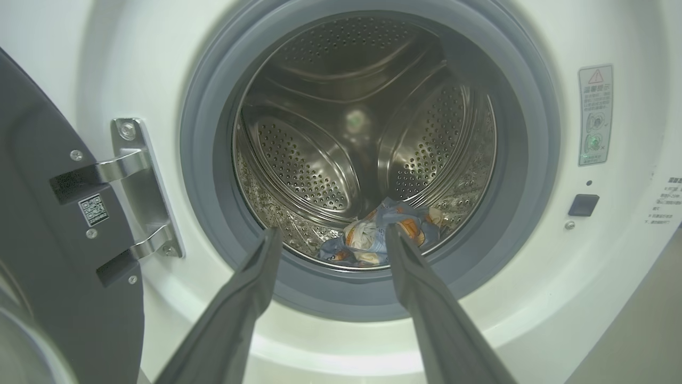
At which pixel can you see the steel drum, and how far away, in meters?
(330, 138), 0.515 meters
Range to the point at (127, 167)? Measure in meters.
0.198 meters.
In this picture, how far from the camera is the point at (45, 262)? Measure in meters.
0.149 meters.
